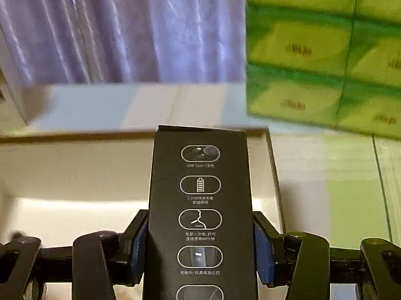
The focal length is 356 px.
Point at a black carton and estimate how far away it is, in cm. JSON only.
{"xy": [201, 223], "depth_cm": 11.8}
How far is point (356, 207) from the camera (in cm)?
38.8
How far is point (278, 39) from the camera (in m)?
0.42
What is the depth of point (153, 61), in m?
1.55
